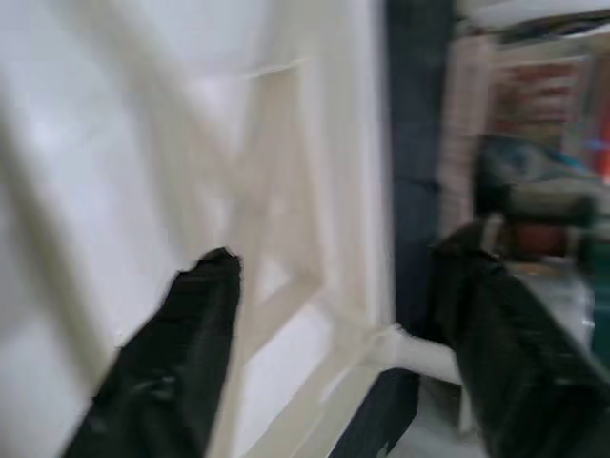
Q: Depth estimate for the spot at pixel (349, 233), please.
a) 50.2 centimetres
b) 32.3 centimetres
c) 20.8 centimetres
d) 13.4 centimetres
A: b) 32.3 centimetres
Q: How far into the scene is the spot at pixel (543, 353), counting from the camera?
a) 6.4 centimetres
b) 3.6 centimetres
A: a) 6.4 centimetres
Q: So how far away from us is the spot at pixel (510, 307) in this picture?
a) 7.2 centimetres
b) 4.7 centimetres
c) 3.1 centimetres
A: a) 7.2 centimetres
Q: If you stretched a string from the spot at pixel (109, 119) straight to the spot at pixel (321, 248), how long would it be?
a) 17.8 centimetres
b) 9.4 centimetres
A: a) 17.8 centimetres
